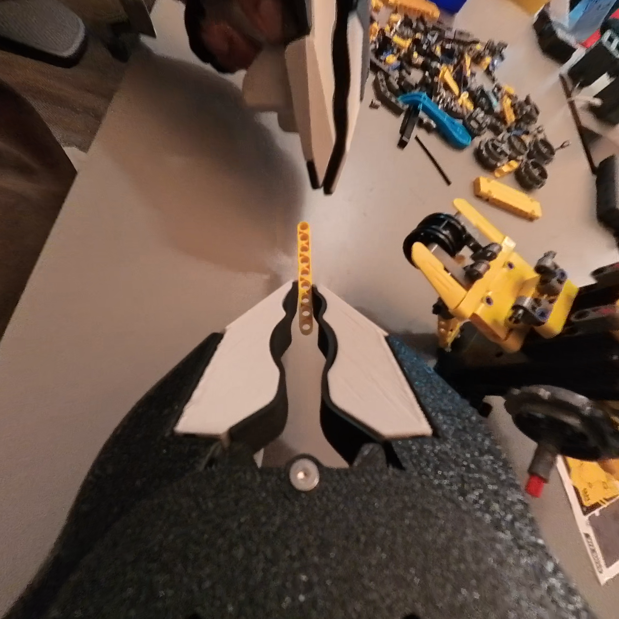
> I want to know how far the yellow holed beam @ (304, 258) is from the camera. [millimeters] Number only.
156
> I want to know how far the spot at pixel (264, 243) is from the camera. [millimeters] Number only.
190
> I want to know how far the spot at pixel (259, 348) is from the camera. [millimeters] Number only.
89
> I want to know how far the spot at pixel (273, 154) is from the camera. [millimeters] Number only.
216
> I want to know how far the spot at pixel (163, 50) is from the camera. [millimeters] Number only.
210
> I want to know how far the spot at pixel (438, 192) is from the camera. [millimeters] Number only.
268
